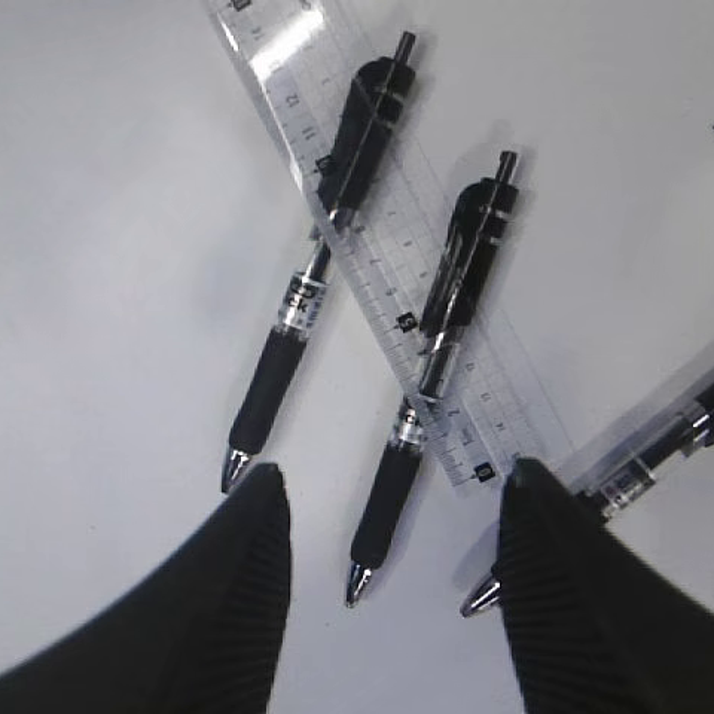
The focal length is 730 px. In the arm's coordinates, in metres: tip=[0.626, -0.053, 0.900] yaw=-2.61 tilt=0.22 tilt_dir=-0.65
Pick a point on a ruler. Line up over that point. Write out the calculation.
Ruler: pixel (393, 271)
Going straight down, the gripper lands at: (413, 340)
Error right in the image ≈ -0.007 m
Error up in the image ≈ 0.020 m
Image right, in the arm's axes = (cos(yaw), sin(yaw)) = (cos(-2.61), sin(-2.61)) = (-0.862, -0.507)
Image up, in the arm's axes = (-sin(yaw), cos(yaw)) = (0.507, -0.862)
Move = error right * image right + error up * image up = -0.007 * (-0.862, -0.507) + 0.020 * (0.507, -0.862) = (0.016, -0.014) m
Goal = tip + move = (0.626, -0.053) + (0.016, -0.014) = (0.642, -0.067) m
Distance to move = sqrt(0.016^2 + (-0.014)^2) = 0.021 m
Lined up already (within 0.02 m)? 0.021 >= 0.02, so no
